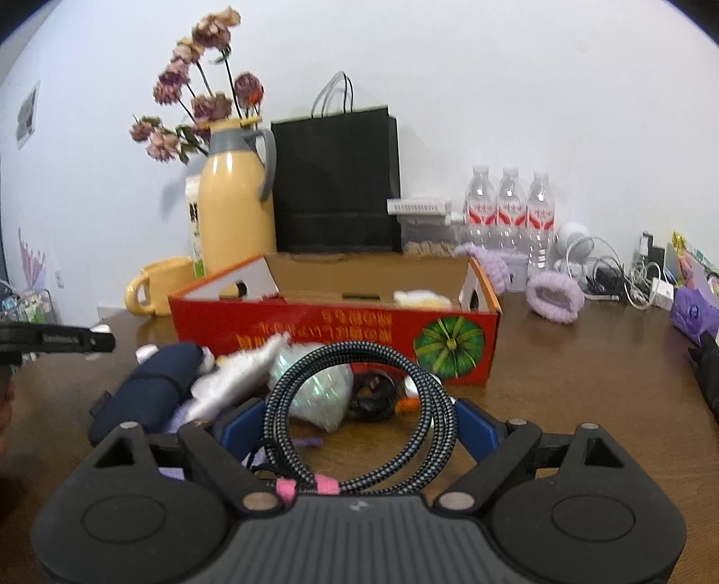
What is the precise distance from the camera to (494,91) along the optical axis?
0.52 m

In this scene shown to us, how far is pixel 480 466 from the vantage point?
6.8cm

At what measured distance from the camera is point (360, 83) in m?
0.58

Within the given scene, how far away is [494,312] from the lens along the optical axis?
249mm

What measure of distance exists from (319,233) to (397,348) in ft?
1.35

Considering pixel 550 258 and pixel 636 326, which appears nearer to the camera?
pixel 636 326

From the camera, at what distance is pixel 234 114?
1.762ft

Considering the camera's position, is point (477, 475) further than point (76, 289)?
No

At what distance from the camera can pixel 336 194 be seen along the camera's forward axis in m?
0.59

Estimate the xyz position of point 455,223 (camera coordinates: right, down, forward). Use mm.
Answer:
(159, -169, 527)

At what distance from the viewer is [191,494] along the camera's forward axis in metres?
0.05

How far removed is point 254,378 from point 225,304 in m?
0.12

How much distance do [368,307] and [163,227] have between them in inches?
34.35

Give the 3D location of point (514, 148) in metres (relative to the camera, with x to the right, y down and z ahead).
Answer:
(0.313, -0.356, 0.558)

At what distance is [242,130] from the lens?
1.537 feet

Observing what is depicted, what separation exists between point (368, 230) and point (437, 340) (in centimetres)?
37.6

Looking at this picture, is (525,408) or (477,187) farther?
(477,187)
